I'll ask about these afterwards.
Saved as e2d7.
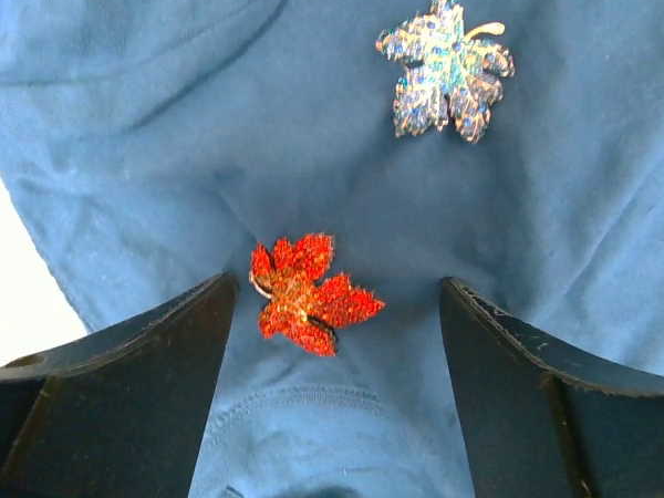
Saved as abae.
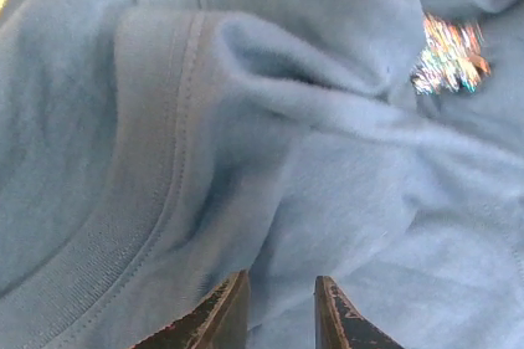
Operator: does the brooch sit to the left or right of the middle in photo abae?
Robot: Right
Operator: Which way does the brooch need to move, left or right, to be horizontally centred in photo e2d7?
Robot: Left
